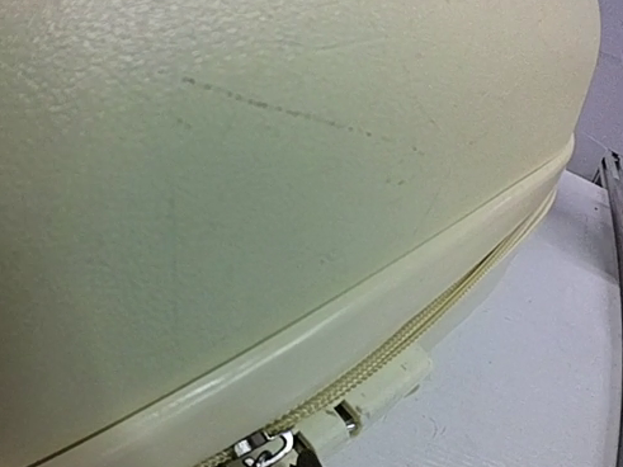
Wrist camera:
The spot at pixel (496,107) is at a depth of 3.6 inches.
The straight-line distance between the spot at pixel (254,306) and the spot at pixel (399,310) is 1.8 inches.
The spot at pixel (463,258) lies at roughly 4.5 inches from the camera.
